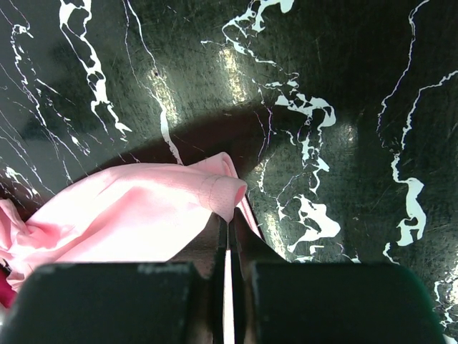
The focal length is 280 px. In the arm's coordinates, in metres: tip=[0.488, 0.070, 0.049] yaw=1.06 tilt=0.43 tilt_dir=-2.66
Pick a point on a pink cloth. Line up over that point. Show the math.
Pink cloth: pixel (137, 211)
Spot straight below the gripper: (251, 171)
Offset right in the picture: about -0.086 m
Offset up in the picture: about -0.049 m
Picture right, in the arm's axes = (cos(yaw), sin(yaw)) = (cos(1.06), sin(1.06)) = (0.489, 0.872)
Picture up, in the arm's axes = (-sin(yaw), cos(yaw)) = (-0.872, 0.489)
Move = offset right * picture right + offset up * picture up = -0.086 * (0.489, 0.872) + (-0.049) * (-0.872, 0.489) = (0.001, -0.099) m
Target = tip + move = (0.488, 0.070) + (0.001, -0.099) = (0.489, -0.029) m
Distance to move = sqrt(0.001^2 + (-0.099)^2) = 0.099 m
Lined up already (within 0.02 m)? 0.099 >= 0.02, so no
